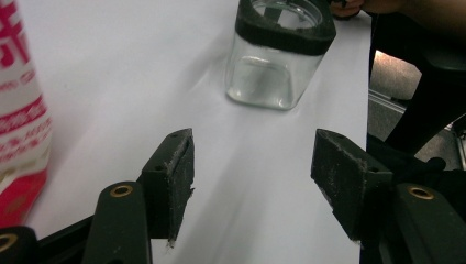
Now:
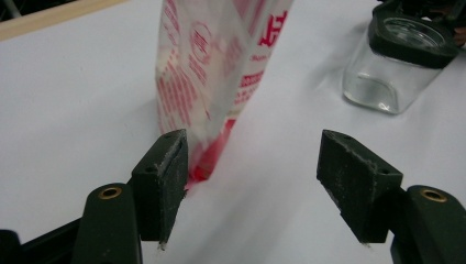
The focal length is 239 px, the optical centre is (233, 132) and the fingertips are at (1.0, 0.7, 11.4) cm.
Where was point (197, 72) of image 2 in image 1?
out of view
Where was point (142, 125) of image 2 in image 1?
out of view
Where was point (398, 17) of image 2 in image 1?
out of view
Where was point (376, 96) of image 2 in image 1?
[266, 88]
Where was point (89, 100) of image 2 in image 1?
out of view
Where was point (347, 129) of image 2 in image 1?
[234, 136]
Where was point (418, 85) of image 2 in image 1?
[303, 74]
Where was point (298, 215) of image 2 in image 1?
out of view
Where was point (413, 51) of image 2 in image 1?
[286, 36]
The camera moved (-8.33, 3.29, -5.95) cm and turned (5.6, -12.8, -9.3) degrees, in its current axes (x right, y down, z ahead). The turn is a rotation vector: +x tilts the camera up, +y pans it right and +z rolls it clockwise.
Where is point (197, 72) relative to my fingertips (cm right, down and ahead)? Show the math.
In image 1: out of view, so can't triangulate
Estimated depth ≈ 14.0 cm
Right of the camera = (x − centre x) × depth / focal length = (197 − 233) × 14.0 / 239 = -2.1 cm
Down from the camera = (y − centre y) × depth / focal length = (72 − 132) × 14.0 / 239 = -3.5 cm
From the fingertips = (right, down, depth) − fingertips = (-2.1, -3.5, 14.0) − (1.0, 0.7, 11.4) = (-3.1, -4.2, 2.6) cm
Would the fingertips close on that exact spot? no
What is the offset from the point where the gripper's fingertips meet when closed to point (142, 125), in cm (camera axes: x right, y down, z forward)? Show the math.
In image 1: out of view, so can't triangulate
Estimated depth ≈ 23.4 cm
Right of the camera = (x − centre x) × depth / focal length = (142 − 233) × 23.4 / 239 = -8.9 cm
Down from the camera = (y − centre y) × depth / focal length = (125 − 132) × 23.4 / 239 = -0.7 cm
From the fingertips = (right, down, depth) − fingertips = (-8.9, -0.7, 23.4) − (1.0, 0.7, 11.4) = (-9.9, -1.4, 12.0) cm
Would the fingertips close on that exact spot? no
